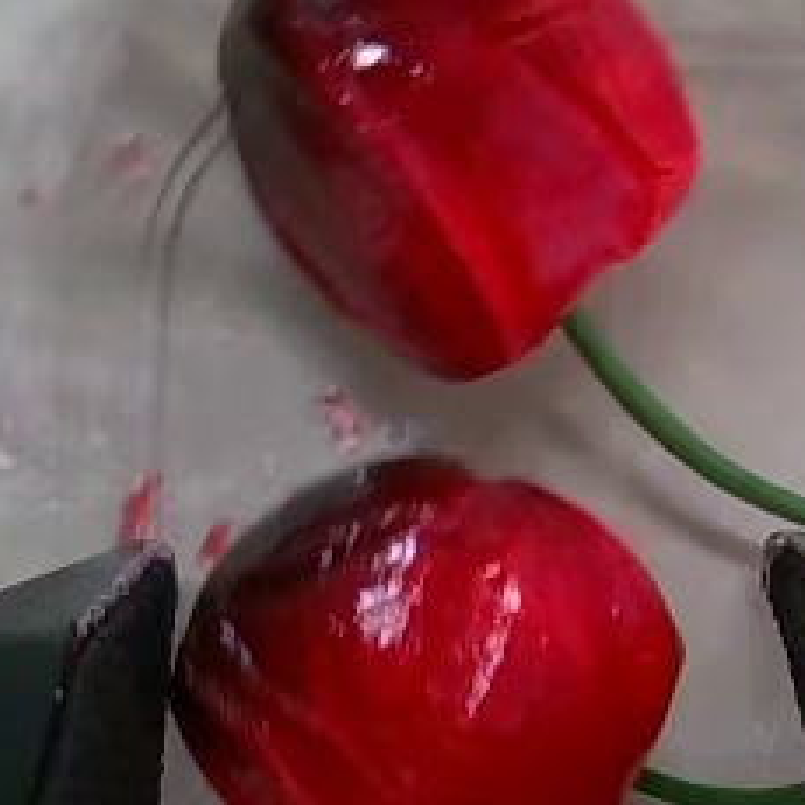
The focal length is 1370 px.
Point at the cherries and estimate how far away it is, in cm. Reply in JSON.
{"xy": [425, 680], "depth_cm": 8.1}
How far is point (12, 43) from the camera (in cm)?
10.8
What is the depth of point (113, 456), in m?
0.11
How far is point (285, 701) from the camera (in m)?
0.08
